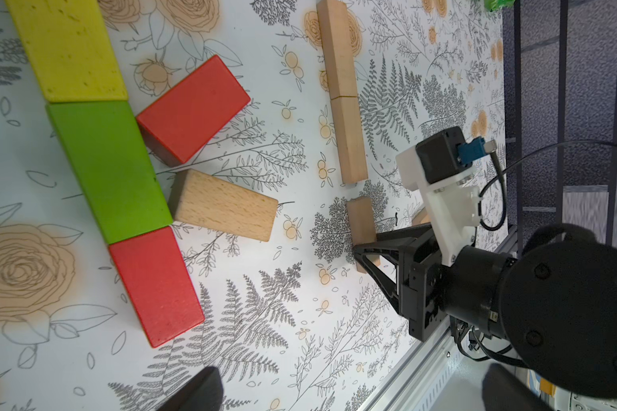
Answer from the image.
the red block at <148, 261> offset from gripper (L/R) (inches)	left 4.1
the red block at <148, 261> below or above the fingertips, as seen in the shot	above
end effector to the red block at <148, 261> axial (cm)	5.6
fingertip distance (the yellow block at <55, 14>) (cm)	18.2
